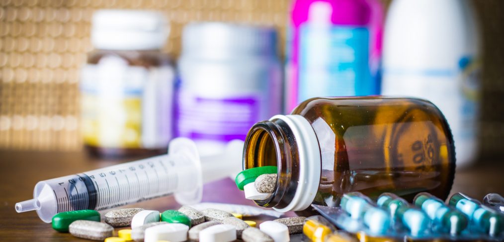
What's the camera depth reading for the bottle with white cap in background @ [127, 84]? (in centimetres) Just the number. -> 45.4
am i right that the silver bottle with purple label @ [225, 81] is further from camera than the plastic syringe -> Yep
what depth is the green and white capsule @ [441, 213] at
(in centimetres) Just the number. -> 31.4
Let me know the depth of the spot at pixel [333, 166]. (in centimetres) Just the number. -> 33.5
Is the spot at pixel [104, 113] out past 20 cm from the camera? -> Yep
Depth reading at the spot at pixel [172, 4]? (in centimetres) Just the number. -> 50.4
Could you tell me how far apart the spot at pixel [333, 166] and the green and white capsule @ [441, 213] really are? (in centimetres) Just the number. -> 4.8
